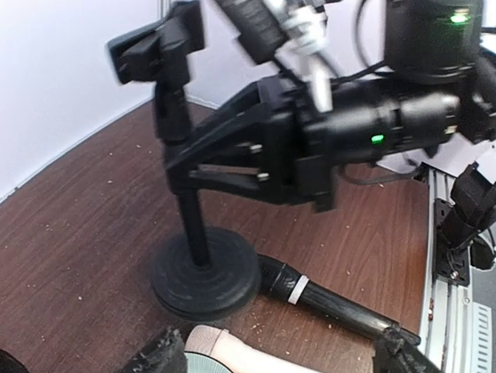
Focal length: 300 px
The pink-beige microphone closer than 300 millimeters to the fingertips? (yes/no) yes
